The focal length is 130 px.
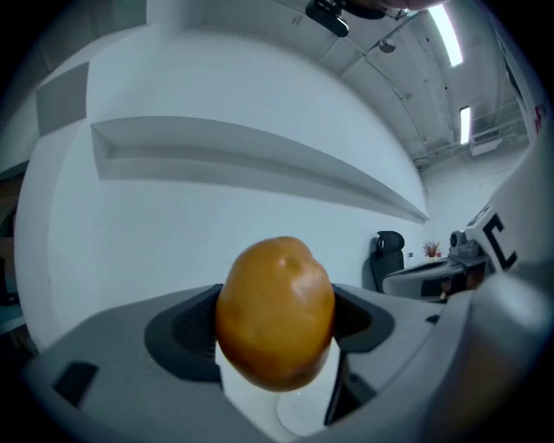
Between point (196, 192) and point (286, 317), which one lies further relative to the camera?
point (196, 192)

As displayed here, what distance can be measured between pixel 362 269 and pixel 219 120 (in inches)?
41.50

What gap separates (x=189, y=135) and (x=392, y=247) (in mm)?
1309

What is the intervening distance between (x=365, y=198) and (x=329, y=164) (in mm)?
521

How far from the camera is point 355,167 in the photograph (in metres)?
0.593

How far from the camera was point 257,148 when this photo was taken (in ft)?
1.546

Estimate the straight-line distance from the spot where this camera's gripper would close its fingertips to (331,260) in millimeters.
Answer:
601

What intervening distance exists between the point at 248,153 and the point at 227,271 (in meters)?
0.465

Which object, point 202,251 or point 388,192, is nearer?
point 202,251

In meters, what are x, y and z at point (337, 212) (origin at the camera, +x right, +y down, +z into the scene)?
(0.342, -0.050, 0.695)

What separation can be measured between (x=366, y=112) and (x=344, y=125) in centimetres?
93.0

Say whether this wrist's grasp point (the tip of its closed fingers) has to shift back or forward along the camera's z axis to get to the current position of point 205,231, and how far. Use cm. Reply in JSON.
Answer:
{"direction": "forward", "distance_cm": 30.0}

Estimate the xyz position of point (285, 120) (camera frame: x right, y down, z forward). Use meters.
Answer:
(0.035, -0.394, 0.435)

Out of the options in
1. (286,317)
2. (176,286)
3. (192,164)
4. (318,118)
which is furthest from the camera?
(318,118)

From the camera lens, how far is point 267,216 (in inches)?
20.23

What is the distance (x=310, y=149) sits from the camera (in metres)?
0.480

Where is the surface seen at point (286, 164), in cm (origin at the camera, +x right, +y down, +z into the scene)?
(5.1, -27.0, 59.2)

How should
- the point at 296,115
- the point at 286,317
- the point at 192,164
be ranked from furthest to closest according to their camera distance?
the point at 296,115, the point at 192,164, the point at 286,317

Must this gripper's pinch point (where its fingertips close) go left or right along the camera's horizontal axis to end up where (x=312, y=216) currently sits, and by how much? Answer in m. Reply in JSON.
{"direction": "right", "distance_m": 0.168}

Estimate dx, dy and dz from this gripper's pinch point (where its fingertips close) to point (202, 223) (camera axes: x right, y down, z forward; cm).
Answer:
(-25.7, -4.5, 30.0)

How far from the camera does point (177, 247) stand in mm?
364

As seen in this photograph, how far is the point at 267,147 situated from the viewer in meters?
0.470

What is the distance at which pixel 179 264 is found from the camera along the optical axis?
0.358 m

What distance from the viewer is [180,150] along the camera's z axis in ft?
1.307

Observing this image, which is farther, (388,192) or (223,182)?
(388,192)

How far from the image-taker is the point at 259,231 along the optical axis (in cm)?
49.1

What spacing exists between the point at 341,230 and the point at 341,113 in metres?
0.798
